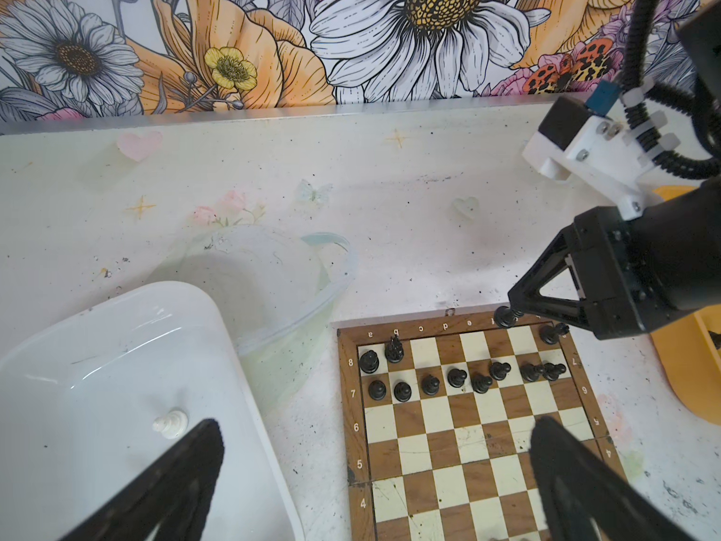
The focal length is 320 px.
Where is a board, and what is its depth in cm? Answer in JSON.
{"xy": [438, 469], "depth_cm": 26.5}
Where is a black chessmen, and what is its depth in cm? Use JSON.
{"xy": [369, 360], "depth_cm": 28.0}
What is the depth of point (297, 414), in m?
0.287
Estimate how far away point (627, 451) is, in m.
0.301
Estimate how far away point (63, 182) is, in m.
0.369
